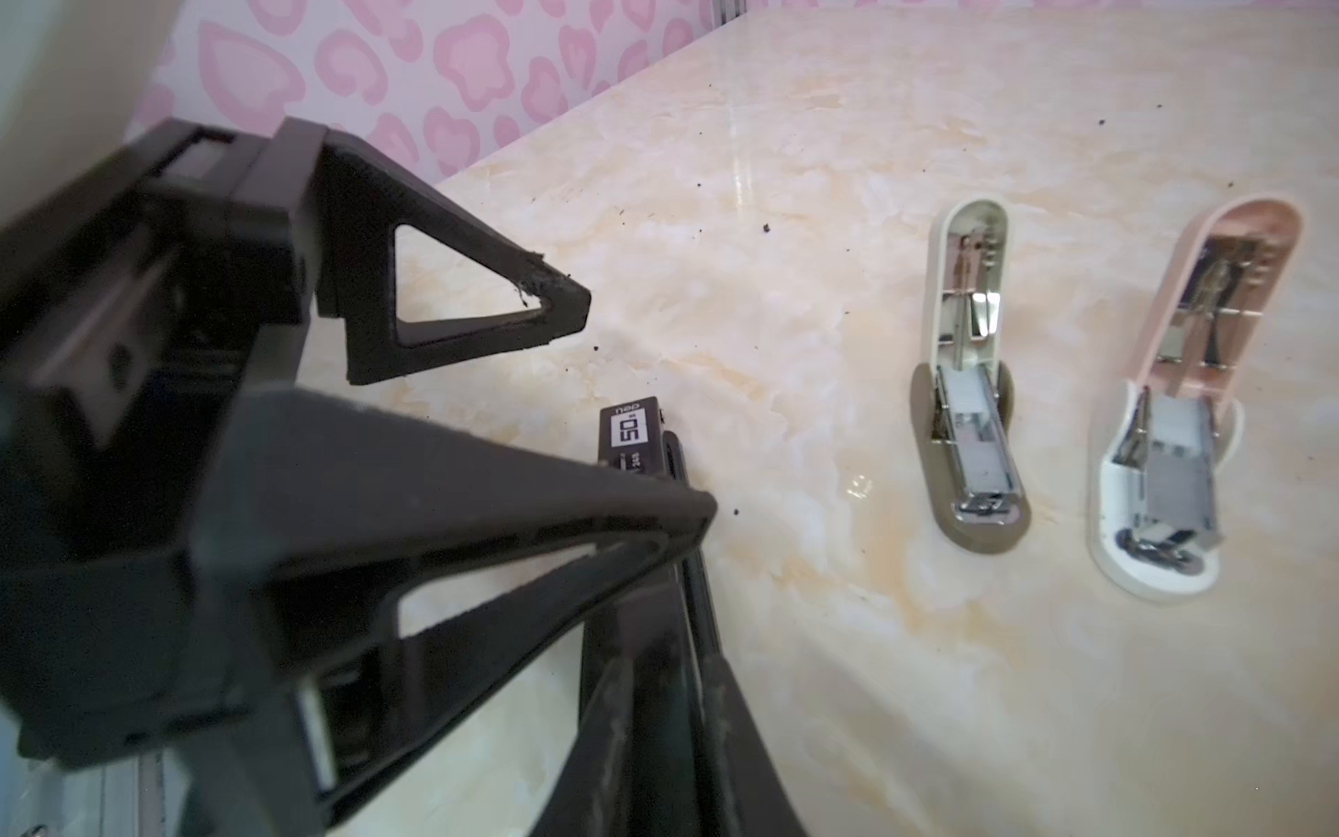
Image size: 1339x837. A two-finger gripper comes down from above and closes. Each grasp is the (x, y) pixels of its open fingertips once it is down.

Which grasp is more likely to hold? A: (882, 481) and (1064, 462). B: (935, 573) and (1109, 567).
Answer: A

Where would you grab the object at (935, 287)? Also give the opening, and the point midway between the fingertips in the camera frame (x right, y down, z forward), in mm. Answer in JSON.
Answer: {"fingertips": [[891, 414], [1042, 414]], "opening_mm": 49, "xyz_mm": [110, -2, 173]}

